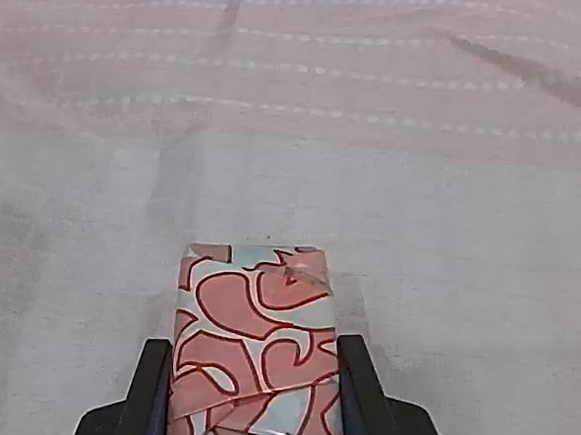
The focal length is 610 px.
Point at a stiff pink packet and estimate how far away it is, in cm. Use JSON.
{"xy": [256, 375], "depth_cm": 10.5}
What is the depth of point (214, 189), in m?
0.165
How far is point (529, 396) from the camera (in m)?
0.121
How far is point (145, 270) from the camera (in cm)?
15.0
